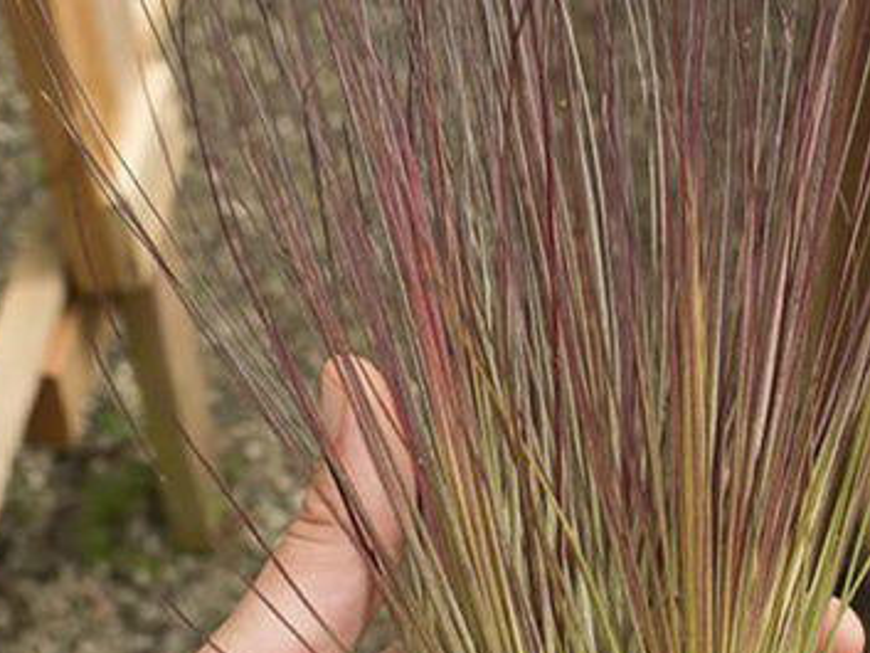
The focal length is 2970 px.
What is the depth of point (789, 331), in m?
1.148
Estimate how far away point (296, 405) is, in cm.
117.5
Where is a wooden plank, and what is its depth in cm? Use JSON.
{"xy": [70, 378], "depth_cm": 183.2}
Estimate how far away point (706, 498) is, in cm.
114.2
